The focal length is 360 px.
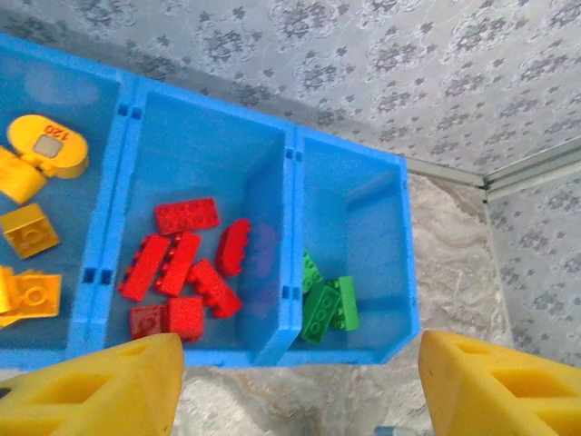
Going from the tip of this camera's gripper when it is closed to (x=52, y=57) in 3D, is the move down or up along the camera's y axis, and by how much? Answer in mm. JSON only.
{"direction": "up", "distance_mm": 160}

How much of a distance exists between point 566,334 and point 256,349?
1.851 feet

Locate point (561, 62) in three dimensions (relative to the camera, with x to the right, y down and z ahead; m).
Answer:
(0.310, -0.182, 0.410)

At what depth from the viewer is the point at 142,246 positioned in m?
0.35

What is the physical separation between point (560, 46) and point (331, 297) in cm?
37.7

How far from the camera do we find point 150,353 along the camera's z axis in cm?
7.7

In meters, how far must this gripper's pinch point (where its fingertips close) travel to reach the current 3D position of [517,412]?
0.05

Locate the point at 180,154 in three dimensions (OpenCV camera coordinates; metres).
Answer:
(-0.130, -0.072, 0.403)

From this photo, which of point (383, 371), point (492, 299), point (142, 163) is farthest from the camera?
point (492, 299)

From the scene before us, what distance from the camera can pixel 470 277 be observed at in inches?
23.65

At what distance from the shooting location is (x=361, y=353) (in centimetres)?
39.5

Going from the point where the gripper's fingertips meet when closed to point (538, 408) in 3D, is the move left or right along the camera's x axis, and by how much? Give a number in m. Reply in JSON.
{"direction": "right", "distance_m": 0.038}

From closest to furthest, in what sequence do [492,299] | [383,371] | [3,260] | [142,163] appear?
[3,260]
[142,163]
[383,371]
[492,299]

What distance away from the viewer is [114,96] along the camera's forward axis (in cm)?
30.8

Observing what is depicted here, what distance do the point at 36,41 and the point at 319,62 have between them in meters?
0.29

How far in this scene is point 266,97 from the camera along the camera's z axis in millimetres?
455

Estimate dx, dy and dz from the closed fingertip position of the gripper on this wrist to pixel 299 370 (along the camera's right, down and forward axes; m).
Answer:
(0.004, 0.143, 0.323)

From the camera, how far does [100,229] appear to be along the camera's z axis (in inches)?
10.10

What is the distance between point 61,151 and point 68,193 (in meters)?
0.04

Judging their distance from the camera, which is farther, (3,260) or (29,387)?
(3,260)

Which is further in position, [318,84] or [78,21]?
[318,84]

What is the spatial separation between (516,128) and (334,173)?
12.74 inches

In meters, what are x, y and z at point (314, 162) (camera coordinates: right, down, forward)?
(0.023, -0.066, 0.419)

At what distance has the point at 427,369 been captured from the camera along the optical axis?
8.8cm

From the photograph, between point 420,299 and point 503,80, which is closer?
point 503,80

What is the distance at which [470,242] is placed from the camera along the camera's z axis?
0.62 m

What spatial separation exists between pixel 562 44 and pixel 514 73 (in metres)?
0.05
